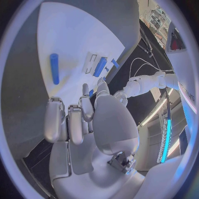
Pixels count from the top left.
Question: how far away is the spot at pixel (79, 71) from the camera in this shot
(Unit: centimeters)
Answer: It's roughly 14.9 centimeters from the lens.

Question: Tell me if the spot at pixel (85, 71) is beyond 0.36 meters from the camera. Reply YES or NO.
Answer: NO

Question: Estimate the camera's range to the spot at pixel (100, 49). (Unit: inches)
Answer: 5.6 inches from the camera.

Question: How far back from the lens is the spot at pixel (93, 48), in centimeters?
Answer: I'd estimate 11.9 centimeters.

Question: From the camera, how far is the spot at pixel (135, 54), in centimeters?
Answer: The depth is 50.7 centimeters.

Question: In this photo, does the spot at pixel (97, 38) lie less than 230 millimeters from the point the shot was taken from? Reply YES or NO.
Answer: YES

